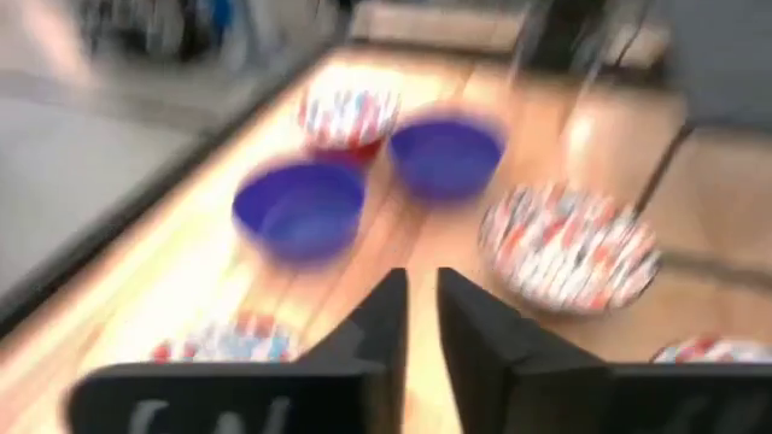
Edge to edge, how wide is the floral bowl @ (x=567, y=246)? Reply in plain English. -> To grasp the floral bowl @ (x=567, y=246), the gripper must open about 11.9 centimeters.
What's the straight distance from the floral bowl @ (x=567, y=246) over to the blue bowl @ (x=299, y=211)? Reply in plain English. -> In the real scene, the floral bowl @ (x=567, y=246) and the blue bowl @ (x=299, y=211) are separated by 24.9 centimeters, point to point.
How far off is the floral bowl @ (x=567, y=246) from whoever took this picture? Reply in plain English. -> Measured from the camera, the floral bowl @ (x=567, y=246) is 32.7 centimeters away.
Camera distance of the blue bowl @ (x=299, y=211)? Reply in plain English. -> The blue bowl @ (x=299, y=211) appears at a camera distance of 38.9 centimeters.
